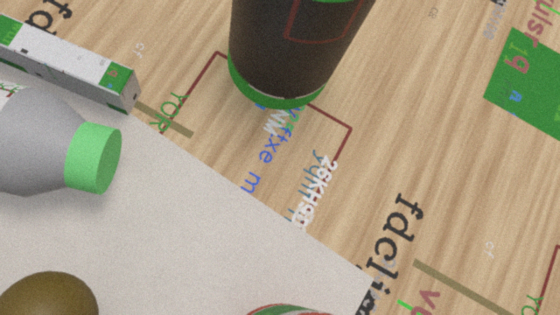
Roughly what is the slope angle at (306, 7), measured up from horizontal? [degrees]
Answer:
90
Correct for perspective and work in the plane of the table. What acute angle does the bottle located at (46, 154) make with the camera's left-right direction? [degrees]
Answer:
12
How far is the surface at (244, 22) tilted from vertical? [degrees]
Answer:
0
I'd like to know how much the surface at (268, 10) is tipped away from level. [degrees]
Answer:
90
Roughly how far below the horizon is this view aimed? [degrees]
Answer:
72
